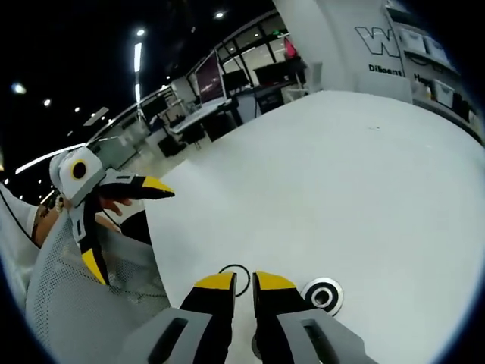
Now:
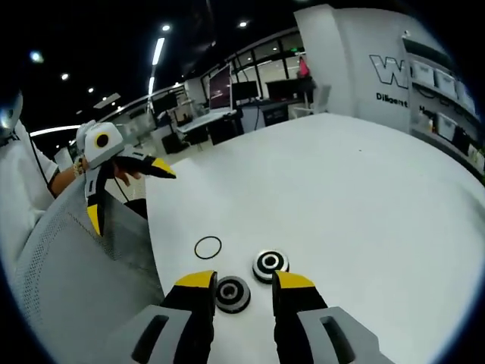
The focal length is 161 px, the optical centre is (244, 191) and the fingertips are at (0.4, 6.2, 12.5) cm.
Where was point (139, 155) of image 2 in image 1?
[124, 178]
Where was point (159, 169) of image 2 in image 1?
[152, 189]
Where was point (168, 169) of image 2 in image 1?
[163, 186]
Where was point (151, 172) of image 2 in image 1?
[144, 195]
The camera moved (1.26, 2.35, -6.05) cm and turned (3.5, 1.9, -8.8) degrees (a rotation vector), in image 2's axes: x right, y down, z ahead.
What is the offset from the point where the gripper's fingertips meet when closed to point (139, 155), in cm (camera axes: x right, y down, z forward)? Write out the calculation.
Same point in image 1: (124, 178)
Lens distortion: too large to triangulate
Depth ≈ 22.5 cm
Right of the camera ≈ -17.9 cm
Down from the camera ≈ -6.2 cm
From the fingertips = (right, down, depth) - fingertips = (-17.9, -6.2, 22.5) - (0.4, 6.2, 12.5) = (-18.3, -12.4, 10.0) cm
Would closing now pinch that exact spot? no
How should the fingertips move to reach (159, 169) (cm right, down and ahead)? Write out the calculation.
Same point in image 1: (152, 189)
Lens distortion: noticeable, but triangulation still works here
Without the rotation = (152, 189) rotated by (-3.5, -1.9, 8.8) degrees = (146, 184)
Disparity in y = 184 - 169 = 15 px
Pixels from centre = 184 - 191 = -7 px
Depth = (focal length × move down - pixels from centre × move ahead) / disparity = (161 × 2.35 - (-7) × (-6.05)) / 15 = (378.35 - 42.35) / 15 = 336 / 15 = 22.4 cm
Right of the camera ≈ -13.3 cm
Down from the camera ≈ -3.5 cm
From the fingertips = (right, down, depth) - fingertips = (-13.3, -3.5, 22.4) - (0.4, 6.2, 12.5) = (-13.7, -9.7, 9.9) cm
Would closing now pinch that exact spot? no
